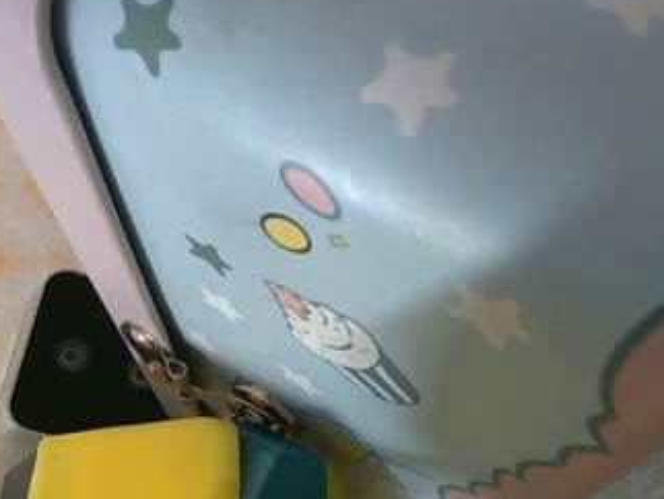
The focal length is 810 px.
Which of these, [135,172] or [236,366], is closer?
[135,172]

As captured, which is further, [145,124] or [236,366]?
[236,366]

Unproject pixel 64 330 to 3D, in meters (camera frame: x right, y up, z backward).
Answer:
(-0.065, -0.020, -0.196)

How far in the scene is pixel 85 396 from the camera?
0.194m

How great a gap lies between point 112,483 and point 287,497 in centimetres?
2.7

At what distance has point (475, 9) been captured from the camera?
0.061 metres

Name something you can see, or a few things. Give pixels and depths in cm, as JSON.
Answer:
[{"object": "tin", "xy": [522, 83], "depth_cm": 5.8}]

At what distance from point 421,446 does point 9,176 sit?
71.2 centimetres

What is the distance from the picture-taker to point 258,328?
9.8 cm

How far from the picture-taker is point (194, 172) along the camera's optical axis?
75 millimetres

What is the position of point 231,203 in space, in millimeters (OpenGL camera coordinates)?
(-9, 4, -75)

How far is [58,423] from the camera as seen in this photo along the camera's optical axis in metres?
0.190

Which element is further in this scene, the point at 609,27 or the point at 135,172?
the point at 135,172

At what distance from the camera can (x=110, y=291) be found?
0.389 feet

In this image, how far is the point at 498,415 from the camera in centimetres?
7.5

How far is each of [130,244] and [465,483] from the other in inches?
1.96

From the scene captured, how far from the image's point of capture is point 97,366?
0.198m
